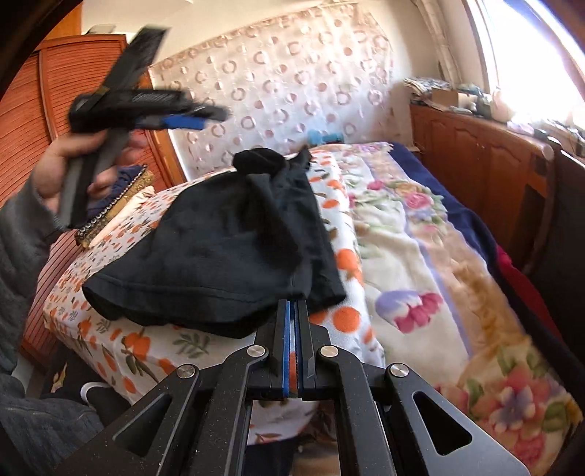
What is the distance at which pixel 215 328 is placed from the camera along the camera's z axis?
5.60 inches

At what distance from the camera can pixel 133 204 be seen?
43.0cm

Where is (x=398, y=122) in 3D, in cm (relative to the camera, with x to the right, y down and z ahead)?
(96.1, -115.8, 174.5)

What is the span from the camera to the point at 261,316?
0.139 meters

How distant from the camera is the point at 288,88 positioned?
5.547 ft

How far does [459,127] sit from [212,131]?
2129 mm

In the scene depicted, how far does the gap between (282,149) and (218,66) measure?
1.074m

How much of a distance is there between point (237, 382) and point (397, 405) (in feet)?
0.162

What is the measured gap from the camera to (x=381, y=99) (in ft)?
5.348

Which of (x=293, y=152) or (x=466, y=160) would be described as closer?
(x=466, y=160)

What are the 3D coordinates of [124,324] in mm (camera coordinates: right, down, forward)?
(-162, 74, 163)

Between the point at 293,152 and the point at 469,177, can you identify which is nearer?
the point at 469,177

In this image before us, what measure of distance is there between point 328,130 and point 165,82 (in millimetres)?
1753

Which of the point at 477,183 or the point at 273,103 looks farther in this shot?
the point at 273,103

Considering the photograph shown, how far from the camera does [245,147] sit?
206.4 centimetres

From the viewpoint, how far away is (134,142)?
139 mm

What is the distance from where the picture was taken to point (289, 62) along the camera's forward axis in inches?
60.32
